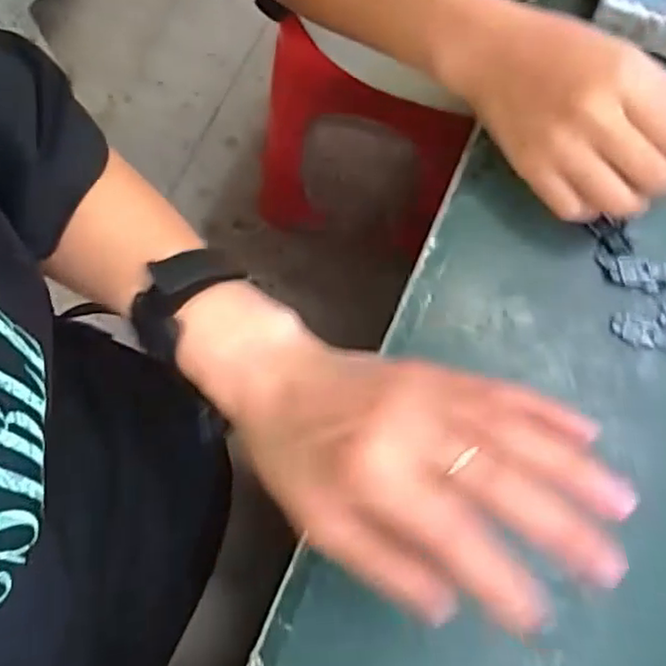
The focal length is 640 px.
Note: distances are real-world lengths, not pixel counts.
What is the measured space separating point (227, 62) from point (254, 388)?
1.040 meters

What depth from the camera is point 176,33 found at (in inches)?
46.06

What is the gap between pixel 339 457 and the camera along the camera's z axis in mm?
252

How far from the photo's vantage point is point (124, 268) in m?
0.341

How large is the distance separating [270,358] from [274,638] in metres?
0.136

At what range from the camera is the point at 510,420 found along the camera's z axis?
25.5 cm

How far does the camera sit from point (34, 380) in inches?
10.87

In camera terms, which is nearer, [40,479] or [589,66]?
[40,479]

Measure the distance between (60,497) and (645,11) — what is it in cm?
45.5

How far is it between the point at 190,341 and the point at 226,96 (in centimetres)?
98.8

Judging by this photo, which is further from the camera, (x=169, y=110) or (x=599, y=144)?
(x=169, y=110)

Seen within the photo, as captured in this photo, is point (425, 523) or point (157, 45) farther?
point (157, 45)

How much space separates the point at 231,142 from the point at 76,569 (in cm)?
92.4

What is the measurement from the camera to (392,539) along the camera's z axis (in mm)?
255

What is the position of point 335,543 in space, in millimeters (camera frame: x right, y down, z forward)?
(1, 83, 269)

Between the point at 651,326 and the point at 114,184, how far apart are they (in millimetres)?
304

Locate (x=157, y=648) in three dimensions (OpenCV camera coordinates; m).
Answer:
(-0.111, 0.197, 0.433)

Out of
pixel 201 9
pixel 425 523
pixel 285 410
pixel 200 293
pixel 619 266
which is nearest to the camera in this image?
pixel 425 523

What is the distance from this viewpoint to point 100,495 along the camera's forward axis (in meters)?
0.406

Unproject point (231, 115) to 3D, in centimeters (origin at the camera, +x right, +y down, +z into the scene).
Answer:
(-19.2, -41.0, 117.1)

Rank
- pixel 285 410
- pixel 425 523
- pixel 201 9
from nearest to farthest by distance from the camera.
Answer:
pixel 425 523, pixel 285 410, pixel 201 9

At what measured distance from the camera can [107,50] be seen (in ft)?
3.917

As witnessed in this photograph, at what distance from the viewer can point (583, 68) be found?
0.972ft
